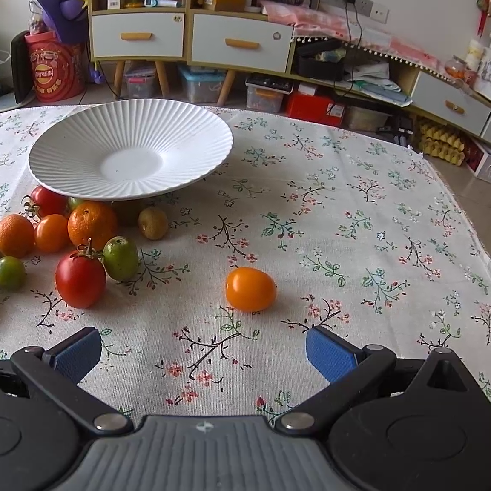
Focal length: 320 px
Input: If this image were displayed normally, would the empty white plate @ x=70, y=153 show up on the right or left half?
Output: left
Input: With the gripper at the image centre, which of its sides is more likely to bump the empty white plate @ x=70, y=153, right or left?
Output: left
